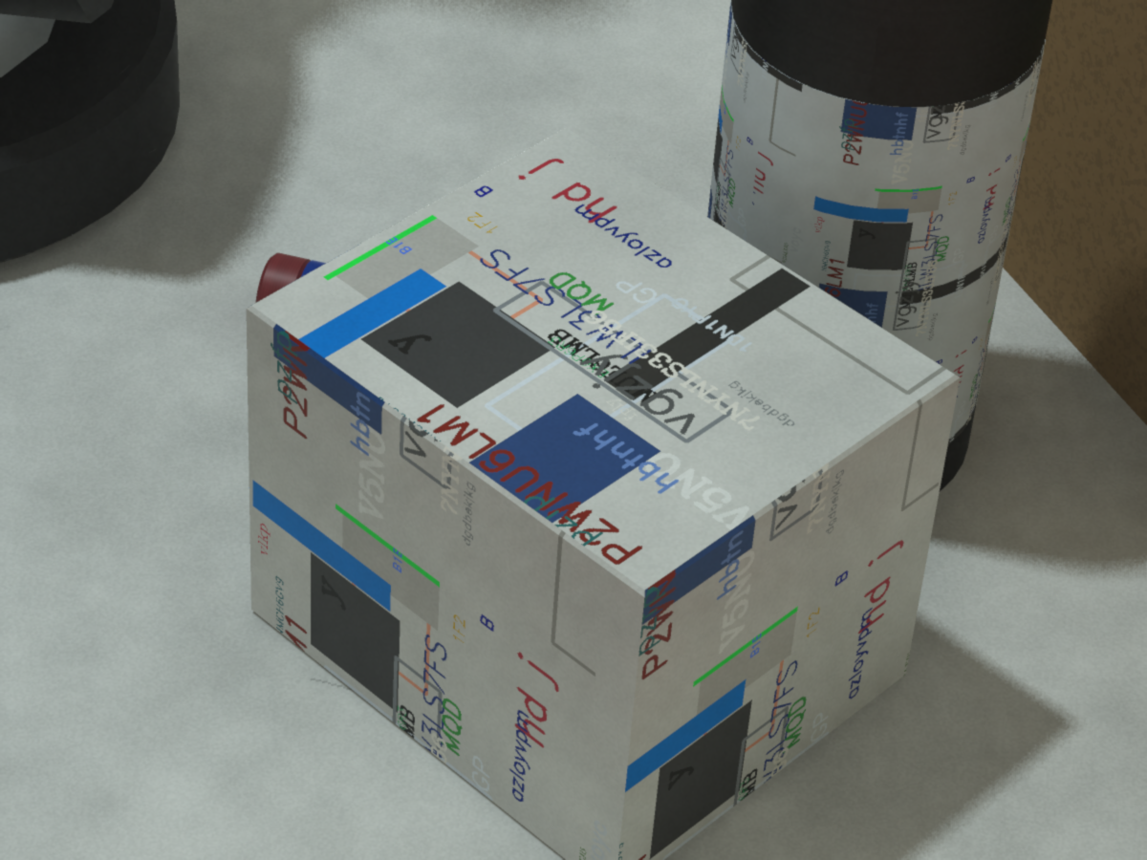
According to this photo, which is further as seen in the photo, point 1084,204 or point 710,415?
point 1084,204

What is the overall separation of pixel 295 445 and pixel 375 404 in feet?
0.12

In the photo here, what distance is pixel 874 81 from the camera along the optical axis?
650mm

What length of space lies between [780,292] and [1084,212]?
138 mm

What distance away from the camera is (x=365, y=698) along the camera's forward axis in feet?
2.23

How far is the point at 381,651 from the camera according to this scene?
666mm

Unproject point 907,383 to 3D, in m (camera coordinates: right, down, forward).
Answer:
(0.067, -0.009, 0.634)

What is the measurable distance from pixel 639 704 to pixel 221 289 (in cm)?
21.9

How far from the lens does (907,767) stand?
0.68m

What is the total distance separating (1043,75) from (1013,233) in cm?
4.9

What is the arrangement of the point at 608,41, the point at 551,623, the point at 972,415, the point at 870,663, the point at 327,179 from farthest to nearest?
the point at 608,41 > the point at 327,179 > the point at 972,415 > the point at 870,663 > the point at 551,623

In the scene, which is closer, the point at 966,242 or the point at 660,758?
the point at 660,758

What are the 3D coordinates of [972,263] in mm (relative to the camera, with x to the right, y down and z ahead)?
(87, -36, 692)

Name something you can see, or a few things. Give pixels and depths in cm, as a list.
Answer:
- box (591, 496): 60.5 cm

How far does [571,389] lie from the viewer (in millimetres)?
627

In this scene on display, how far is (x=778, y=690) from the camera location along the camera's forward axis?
65.1 centimetres

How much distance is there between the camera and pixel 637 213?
2.200ft

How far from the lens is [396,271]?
25.65 inches
